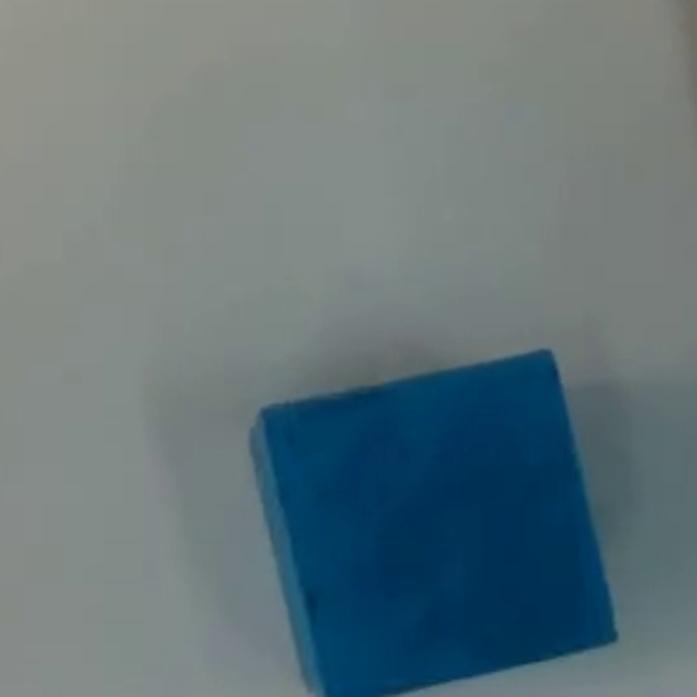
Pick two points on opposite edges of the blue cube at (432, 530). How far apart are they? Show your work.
True span: about 4.7 cm
Edge pixels: (399, 381), (465, 677)
Apparent span = sqrt((465 - 399)^2 + (677 - 381)^2) = 303 px
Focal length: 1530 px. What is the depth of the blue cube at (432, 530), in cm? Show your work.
Depth = focal length * true span / apparent span = 1530 * 4.7 / 303 = 23.7 cm
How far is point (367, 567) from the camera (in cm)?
23.7
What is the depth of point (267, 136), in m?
0.290
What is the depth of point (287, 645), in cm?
28.5
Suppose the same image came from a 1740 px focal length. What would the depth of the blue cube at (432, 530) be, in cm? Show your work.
Depth = focal length * true span / apparent span = 1740 * 4.7 / 303 = 27.0 cm
